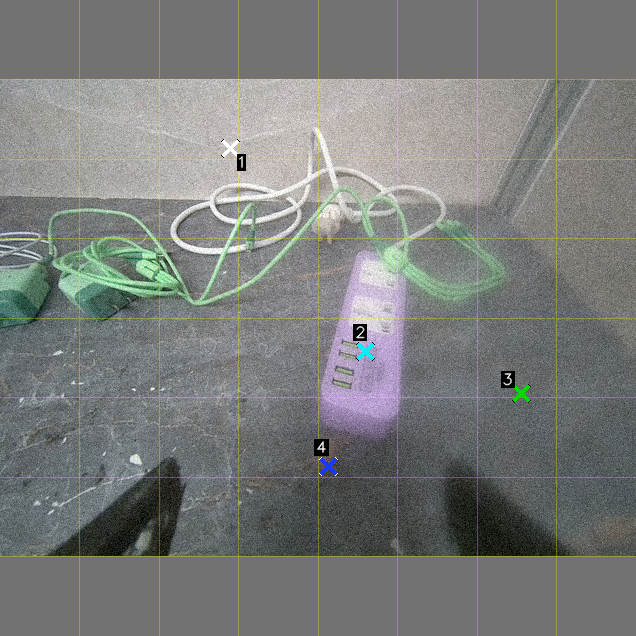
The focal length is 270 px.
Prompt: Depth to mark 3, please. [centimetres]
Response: About 20.4 centimetres from the camera.

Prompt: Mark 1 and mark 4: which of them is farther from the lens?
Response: Mark 1 lies farther out.

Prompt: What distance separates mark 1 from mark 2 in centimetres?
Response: I'd say 35.4 centimetres.

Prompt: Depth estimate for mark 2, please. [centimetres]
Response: I'd say 18.6 centimetres.

